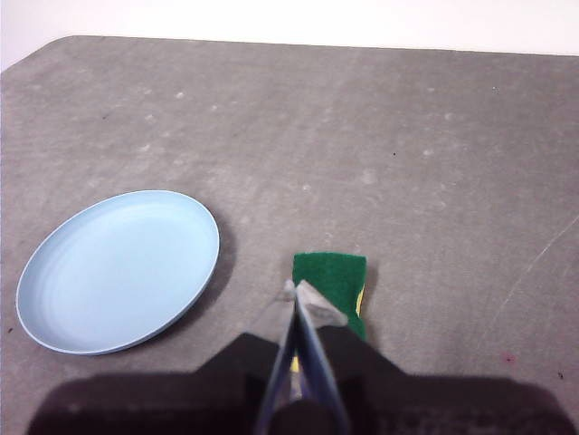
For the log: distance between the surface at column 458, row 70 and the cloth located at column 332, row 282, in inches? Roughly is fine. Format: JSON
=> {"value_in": 18}
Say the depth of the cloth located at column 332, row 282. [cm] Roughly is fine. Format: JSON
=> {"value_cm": 35}
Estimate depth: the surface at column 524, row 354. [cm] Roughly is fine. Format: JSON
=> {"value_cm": 33}
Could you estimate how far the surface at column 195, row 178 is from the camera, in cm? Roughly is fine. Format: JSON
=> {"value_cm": 52}
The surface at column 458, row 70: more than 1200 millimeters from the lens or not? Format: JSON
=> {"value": false}
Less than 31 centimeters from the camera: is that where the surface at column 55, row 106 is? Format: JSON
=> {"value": false}
